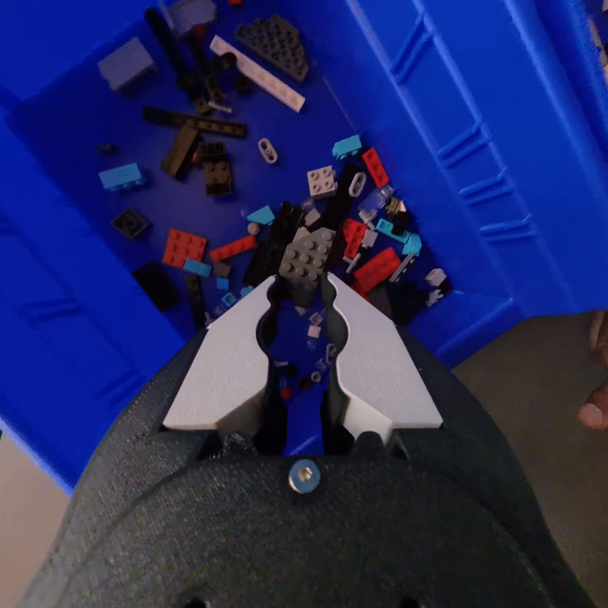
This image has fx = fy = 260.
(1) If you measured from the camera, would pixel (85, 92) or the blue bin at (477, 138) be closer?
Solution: Pretty sure it's the blue bin at (477, 138).
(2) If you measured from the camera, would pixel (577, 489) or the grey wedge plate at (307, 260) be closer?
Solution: Pretty sure it's the grey wedge plate at (307, 260).
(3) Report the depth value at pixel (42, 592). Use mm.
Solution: About 40 mm.
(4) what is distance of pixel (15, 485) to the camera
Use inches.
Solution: I'd say 7.4 in.
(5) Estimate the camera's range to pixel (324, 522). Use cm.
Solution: 4.4 cm, roughly.
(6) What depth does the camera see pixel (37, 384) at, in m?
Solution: Somewhere near 0.097 m.
